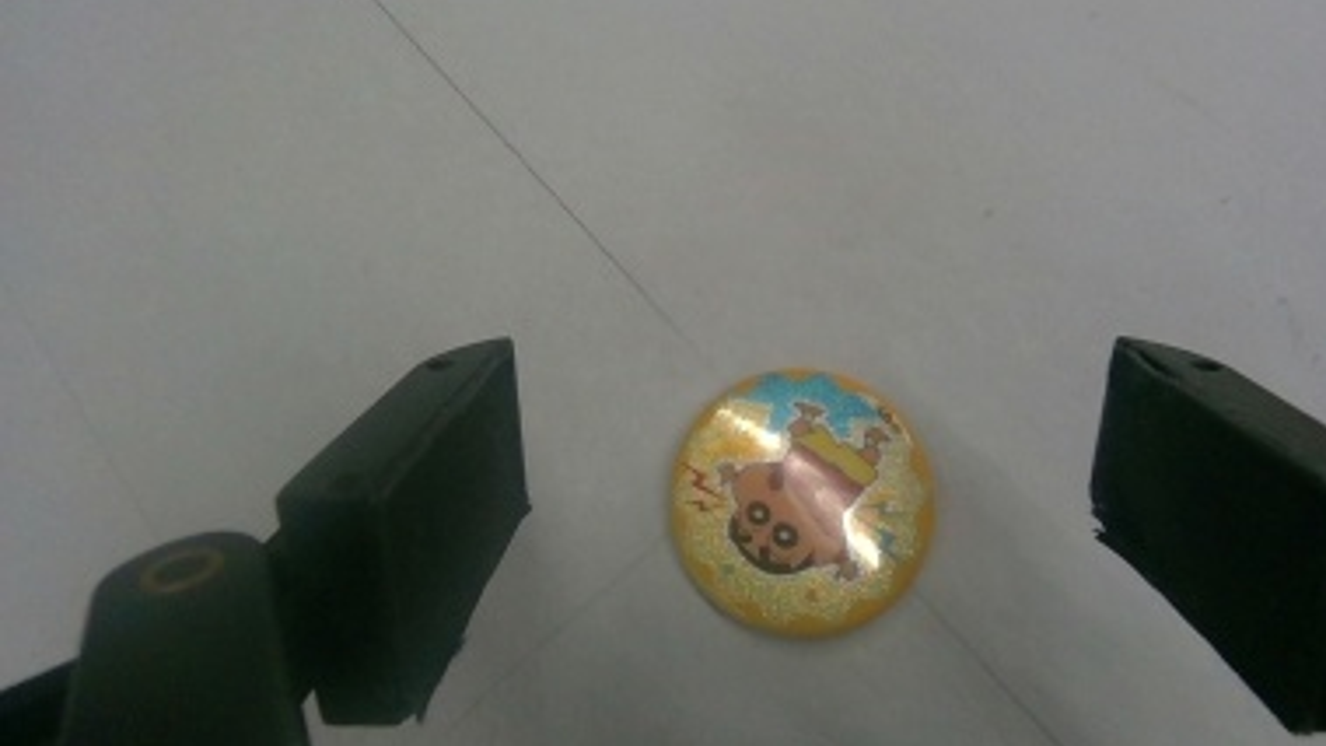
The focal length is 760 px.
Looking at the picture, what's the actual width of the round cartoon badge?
roughly 4.3 cm
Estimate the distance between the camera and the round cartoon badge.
I'd say 12.5 cm.
